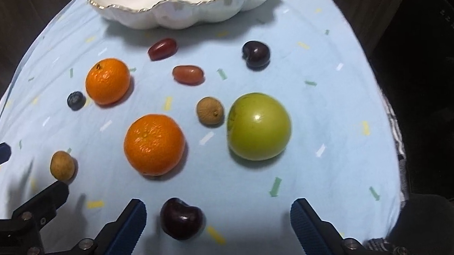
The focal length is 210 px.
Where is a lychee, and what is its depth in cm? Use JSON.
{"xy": [210, 110], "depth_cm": 16.3}
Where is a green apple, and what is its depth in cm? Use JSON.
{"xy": [259, 126], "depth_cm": 13.1}
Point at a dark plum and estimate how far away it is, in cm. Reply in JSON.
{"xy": [255, 54], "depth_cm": 18.7}
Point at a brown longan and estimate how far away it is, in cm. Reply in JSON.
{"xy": [62, 165], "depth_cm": 14.2}
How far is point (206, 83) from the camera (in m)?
0.19
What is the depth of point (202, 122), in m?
0.18
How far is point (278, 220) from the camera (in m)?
0.14
